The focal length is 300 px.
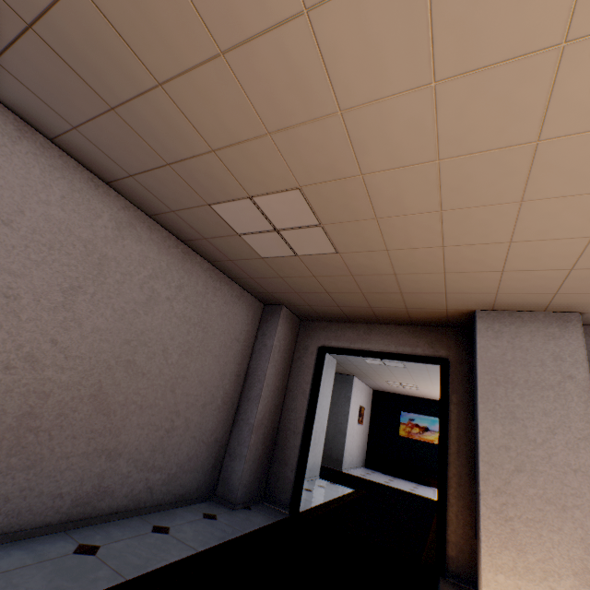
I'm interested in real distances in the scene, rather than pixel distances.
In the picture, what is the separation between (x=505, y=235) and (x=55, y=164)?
150 inches

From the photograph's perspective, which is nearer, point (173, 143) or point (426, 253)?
point (173, 143)

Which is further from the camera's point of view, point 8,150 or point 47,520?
point 47,520

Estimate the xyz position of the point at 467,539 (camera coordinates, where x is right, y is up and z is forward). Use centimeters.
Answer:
(200, -283, 341)

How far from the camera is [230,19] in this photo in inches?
56.1

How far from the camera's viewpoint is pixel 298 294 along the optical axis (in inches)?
177

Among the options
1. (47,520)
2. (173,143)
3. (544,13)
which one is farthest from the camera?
(47,520)

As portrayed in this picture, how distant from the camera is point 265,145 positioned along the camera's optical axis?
206 centimetres

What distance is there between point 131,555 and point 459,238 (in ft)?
12.6

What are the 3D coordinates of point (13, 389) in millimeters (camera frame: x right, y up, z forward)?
(-2185, -733, 2289)

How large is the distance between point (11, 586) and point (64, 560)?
15.6 inches

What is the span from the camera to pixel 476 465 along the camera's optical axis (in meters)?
3.32

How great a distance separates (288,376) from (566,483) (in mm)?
3657

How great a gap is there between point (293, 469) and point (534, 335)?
3748mm

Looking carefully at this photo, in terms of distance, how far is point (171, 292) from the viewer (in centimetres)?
355

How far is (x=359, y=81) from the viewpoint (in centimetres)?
156

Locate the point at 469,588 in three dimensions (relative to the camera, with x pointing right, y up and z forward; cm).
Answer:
(191, -321, 322)

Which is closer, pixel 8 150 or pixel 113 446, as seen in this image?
pixel 8 150

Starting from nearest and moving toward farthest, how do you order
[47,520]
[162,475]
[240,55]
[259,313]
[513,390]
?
[240,55] < [47,520] < [513,390] < [162,475] < [259,313]

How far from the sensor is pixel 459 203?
7.16 ft

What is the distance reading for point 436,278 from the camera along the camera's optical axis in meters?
3.24

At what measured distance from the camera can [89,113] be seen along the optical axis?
6.99ft

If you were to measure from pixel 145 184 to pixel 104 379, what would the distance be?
192cm
